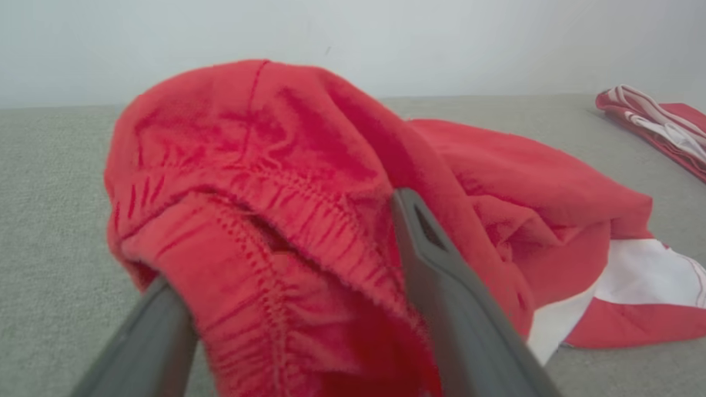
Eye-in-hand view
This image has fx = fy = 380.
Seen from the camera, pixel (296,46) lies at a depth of 48.5 centimeters.
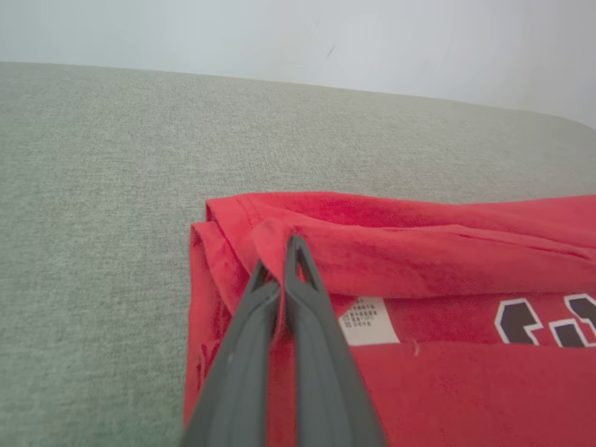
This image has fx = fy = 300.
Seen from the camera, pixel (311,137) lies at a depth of 24.3 centimeters.
